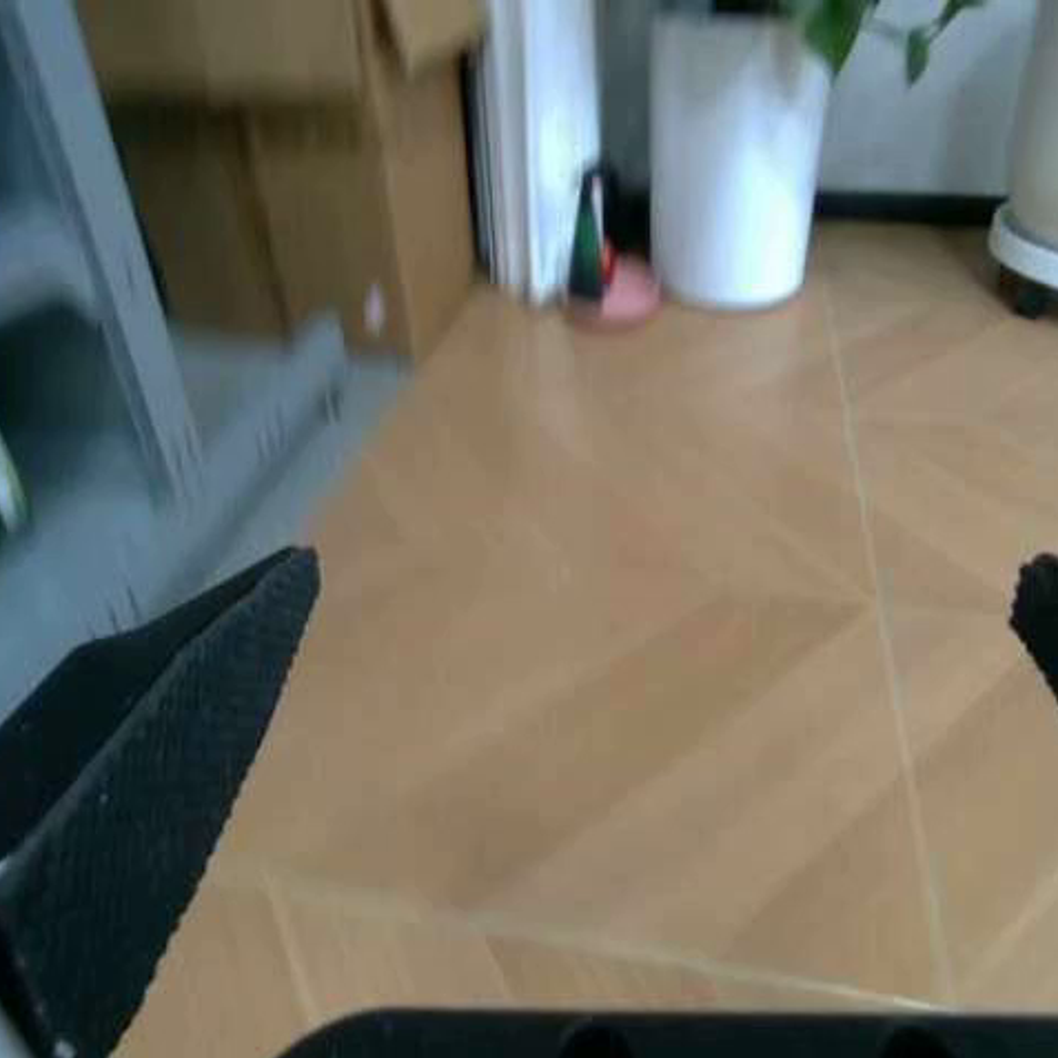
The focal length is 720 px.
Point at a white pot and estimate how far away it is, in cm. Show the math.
Position in the image: (739, 89)
Edge pixels: (653, 160), (817, 160)
Apparent size = 817 - 653 = 164 px
Real size: about 33.0 cm
Depth = focal length * real size / apparent size = 720 * 33.0 / 164 = 144.9 cm
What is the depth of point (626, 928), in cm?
63.8
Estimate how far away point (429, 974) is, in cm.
61.6
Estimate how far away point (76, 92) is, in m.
0.739
